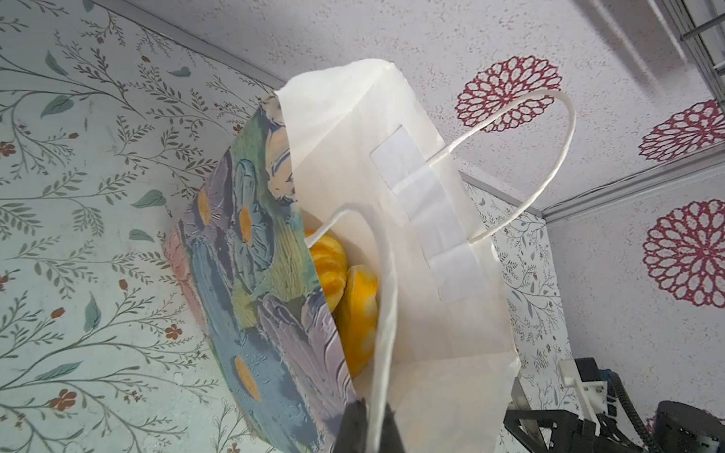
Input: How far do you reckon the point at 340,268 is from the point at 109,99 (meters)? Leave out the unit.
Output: 0.315
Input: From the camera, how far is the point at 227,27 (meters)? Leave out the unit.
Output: 0.465
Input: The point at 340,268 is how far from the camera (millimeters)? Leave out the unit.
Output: 298
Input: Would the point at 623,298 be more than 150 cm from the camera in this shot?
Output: No
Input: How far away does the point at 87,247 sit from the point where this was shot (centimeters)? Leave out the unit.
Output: 32.0
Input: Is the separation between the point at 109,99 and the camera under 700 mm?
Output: Yes
